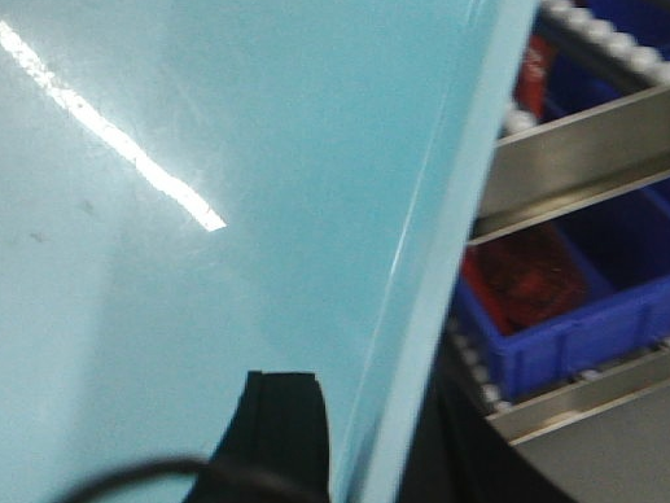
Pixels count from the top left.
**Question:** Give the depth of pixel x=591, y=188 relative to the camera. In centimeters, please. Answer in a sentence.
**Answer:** Along the camera's viewing axis, pixel x=591, y=188 is 53 centimetres out.

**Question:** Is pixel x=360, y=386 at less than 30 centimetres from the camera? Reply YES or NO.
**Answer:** YES

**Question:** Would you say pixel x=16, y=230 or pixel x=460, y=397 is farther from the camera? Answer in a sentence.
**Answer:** Comparing how far pixel x=16, y=230 and pixel x=460, y=397 are from the camera, the farther is pixel x=16, y=230.

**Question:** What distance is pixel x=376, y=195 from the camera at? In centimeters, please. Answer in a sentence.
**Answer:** Seen from the camera, pixel x=376, y=195 lies at a depth of 18 centimetres.

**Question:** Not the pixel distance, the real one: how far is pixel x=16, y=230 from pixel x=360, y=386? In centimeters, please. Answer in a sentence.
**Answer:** The vector from pixel x=16, y=230 to pixel x=360, y=386 has a length of 11 centimetres.

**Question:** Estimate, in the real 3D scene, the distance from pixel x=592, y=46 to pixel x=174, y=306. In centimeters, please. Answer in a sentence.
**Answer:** Measured in 3D, the distance from pixel x=592, y=46 to pixel x=174, y=306 is 60 centimetres.

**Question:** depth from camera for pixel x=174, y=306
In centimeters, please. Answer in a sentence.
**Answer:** Pixel x=174, y=306 is at a depth of 18 centimetres.

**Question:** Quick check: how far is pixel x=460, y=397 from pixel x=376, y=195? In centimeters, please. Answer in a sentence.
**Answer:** A straight line from pixel x=460, y=397 to pixel x=376, y=195 would be 8 centimetres long.

